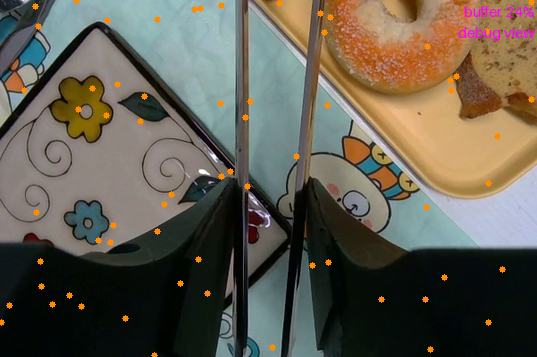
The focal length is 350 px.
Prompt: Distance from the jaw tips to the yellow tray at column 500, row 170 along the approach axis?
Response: 44 mm

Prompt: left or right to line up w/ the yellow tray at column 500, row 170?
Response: Right

